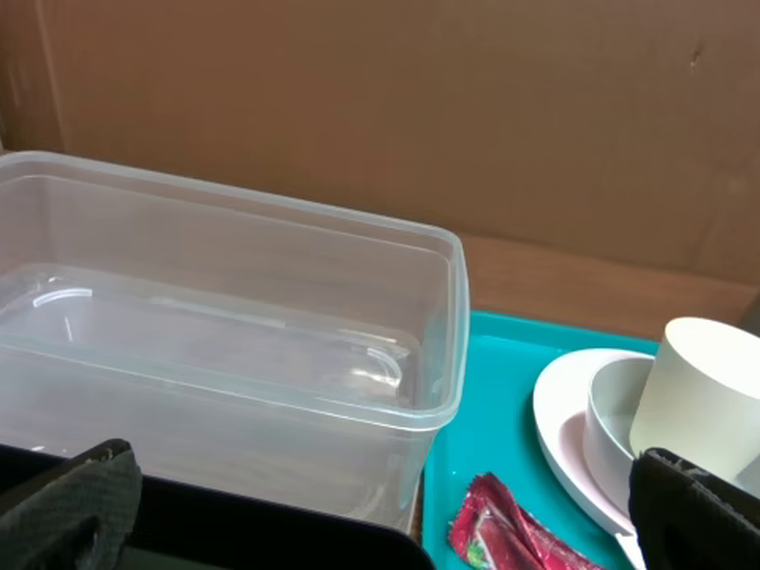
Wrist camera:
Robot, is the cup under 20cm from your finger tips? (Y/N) N.
